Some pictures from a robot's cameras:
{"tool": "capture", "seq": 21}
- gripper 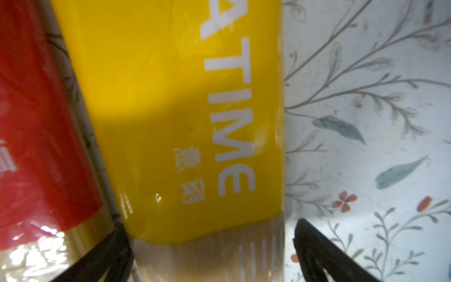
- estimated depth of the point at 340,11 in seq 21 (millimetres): 73
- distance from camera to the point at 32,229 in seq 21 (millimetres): 68
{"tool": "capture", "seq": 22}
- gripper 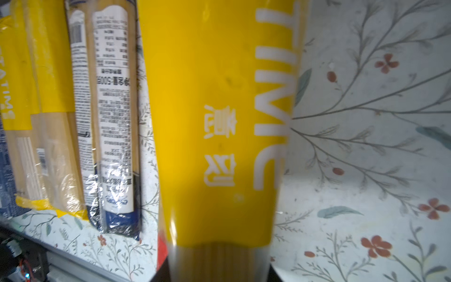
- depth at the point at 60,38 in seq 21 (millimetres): 74
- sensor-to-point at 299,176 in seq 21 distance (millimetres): 95
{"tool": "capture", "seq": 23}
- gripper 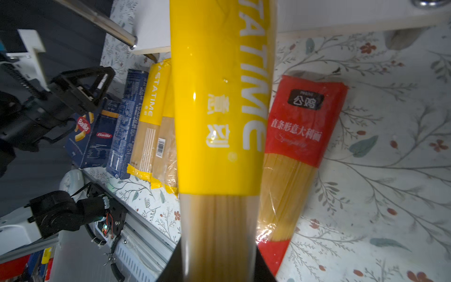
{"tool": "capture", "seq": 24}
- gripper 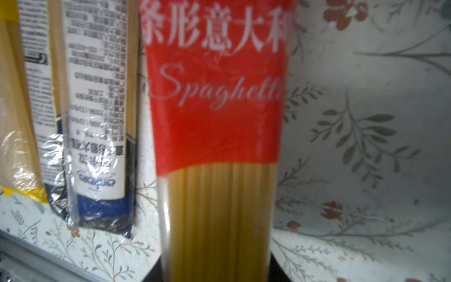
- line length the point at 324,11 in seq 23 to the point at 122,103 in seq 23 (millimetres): 456
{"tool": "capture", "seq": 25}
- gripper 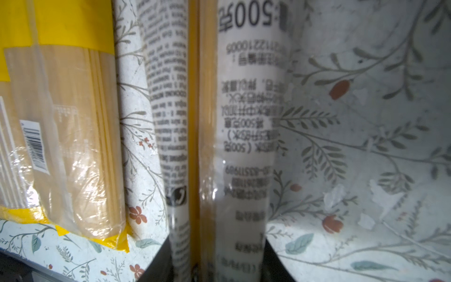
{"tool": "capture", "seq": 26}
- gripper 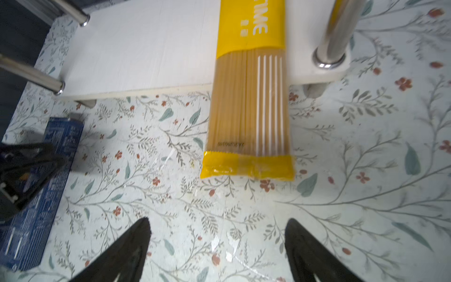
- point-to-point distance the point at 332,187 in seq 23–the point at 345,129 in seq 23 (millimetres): 74
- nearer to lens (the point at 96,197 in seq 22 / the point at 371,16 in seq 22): point at 371,16 in seq 22
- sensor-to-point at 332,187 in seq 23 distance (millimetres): 210
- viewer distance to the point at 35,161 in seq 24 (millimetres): 143
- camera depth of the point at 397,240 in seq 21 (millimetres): 111
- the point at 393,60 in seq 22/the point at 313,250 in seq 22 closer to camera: point at 393,60 in seq 22
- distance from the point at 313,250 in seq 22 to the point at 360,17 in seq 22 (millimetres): 180
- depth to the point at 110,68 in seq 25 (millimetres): 111
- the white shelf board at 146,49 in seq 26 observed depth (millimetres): 266
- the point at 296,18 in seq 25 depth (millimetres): 86
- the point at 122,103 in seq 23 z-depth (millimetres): 427
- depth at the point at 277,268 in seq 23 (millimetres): 212
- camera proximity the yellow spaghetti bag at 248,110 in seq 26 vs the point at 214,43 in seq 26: yellow spaghetti bag at 248,110 in seq 26
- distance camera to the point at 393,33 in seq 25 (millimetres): 78
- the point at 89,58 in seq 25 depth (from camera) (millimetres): 100
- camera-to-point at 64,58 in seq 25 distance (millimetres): 96
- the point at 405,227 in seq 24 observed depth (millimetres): 90
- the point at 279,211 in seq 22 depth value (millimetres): 151
